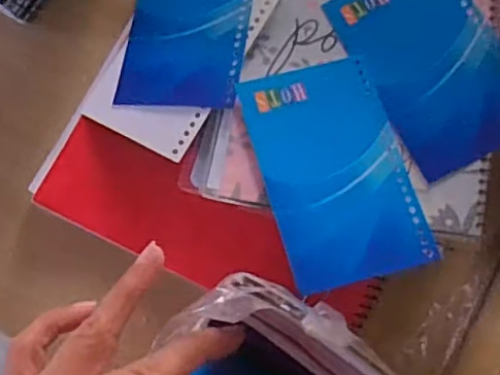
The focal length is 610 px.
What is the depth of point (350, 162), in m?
0.34
